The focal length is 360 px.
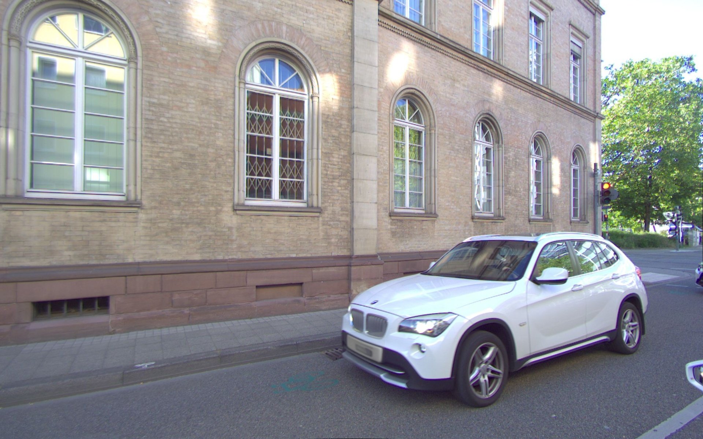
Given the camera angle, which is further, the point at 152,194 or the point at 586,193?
the point at 586,193

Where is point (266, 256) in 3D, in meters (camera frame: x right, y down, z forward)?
(-1.51, 0.57, 6.17)

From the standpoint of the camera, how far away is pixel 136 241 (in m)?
5.28

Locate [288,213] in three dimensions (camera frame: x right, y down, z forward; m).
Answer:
(-1.17, -0.16, 6.40)

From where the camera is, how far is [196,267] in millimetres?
5566

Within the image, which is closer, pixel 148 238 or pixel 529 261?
pixel 148 238

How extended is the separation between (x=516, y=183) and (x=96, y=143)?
34.8ft

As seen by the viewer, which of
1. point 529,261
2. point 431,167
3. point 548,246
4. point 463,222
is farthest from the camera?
point 463,222

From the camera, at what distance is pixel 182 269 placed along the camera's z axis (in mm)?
5511

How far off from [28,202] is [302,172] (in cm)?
392

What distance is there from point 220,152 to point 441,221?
5.44 m

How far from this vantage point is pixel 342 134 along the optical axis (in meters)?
6.98

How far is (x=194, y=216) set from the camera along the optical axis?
5681 millimetres

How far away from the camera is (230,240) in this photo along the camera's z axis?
19.4 feet

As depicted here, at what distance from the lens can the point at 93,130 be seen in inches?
220

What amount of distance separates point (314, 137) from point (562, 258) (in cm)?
442

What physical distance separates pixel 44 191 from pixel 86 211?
58 cm

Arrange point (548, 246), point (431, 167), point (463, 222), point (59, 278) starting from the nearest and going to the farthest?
point (548, 246), point (59, 278), point (431, 167), point (463, 222)

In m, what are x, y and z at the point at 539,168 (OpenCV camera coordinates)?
(6.43, -1.80, 12.48)

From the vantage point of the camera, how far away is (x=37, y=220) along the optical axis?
477cm

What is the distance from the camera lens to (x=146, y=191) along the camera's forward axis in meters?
5.37

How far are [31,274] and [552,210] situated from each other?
44.8ft

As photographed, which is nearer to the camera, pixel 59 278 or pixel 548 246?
pixel 548 246
